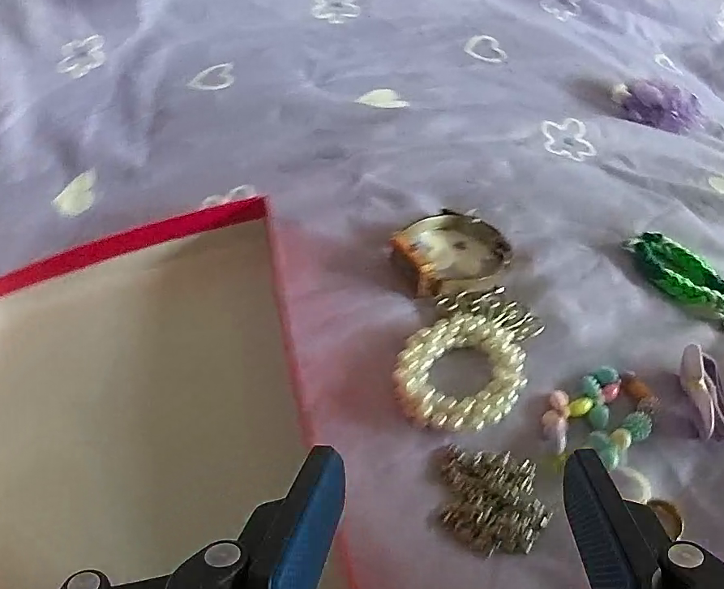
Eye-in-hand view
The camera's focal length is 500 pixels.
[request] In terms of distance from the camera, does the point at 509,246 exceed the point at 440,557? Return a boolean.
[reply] true
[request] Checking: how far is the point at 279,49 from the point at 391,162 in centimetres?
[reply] ~17.8 centimetres
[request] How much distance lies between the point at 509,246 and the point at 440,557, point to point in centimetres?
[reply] They're about 16.6 centimetres apart.
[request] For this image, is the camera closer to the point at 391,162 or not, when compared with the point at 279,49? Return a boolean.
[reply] true
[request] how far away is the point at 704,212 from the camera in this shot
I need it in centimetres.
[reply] Somewhere near 28.6 centimetres.
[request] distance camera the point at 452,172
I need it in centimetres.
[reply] Maybe 30.9 centimetres.
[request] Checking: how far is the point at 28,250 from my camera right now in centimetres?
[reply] Roughly 30.0 centimetres from the viewpoint.
